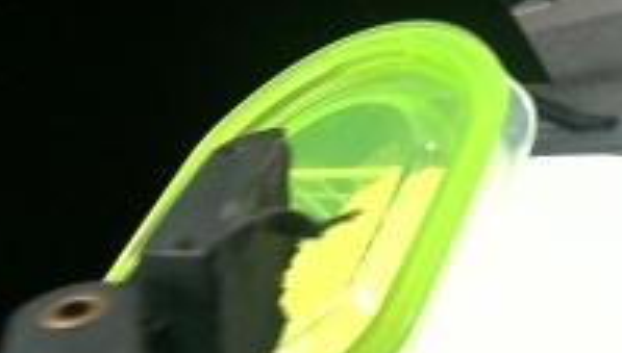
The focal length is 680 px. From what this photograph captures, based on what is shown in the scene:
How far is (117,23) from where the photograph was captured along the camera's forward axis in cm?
117.3

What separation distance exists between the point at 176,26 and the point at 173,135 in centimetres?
19.3

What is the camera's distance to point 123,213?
120.0cm

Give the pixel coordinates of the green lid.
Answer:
(361, 188)

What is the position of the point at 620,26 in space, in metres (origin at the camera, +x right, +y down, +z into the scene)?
(0.770, -0.373, 1.586)

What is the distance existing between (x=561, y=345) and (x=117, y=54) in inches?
36.95

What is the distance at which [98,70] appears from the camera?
3.814 ft

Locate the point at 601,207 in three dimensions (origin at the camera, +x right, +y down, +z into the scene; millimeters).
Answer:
(216, 24, 482)

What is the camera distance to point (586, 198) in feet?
1.629

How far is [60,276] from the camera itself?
114.9 cm

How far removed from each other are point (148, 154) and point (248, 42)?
283 millimetres

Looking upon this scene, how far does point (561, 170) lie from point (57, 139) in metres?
0.845

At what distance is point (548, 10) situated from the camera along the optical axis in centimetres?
183.0

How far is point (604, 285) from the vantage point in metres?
0.442

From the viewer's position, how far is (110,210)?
3.900 ft
